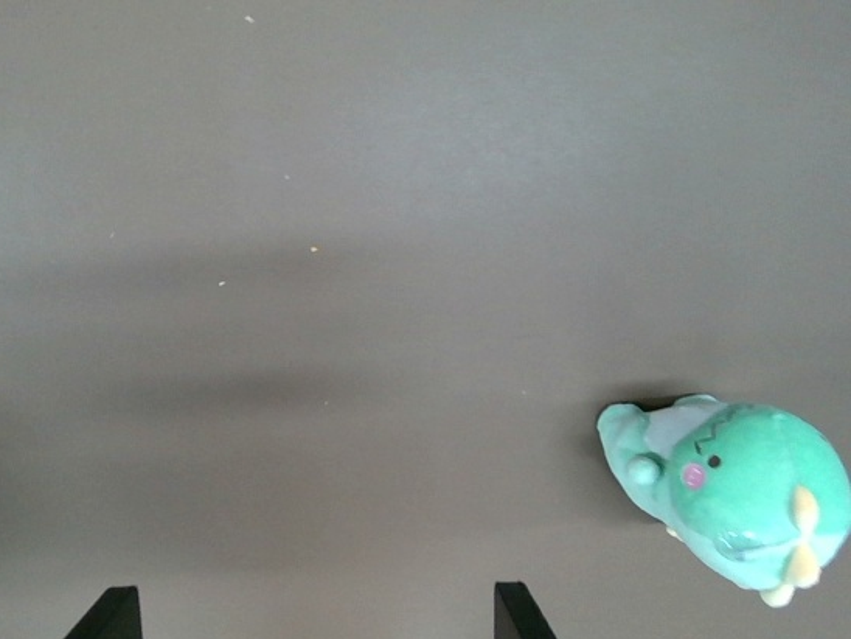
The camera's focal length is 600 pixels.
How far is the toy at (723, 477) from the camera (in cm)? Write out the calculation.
Real span ~ 10.7 cm
Edge pixels: (679, 538), (775, 408)
Apparent span = sqrt((775 - 679)**2 + (538 - 408)**2) = 162 px
Depth = focal length * real span / apparent span = 600 * 10.7 / 162 = 39.6 cm
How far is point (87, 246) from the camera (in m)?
0.50
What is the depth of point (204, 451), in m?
0.55
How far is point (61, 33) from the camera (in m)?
0.45
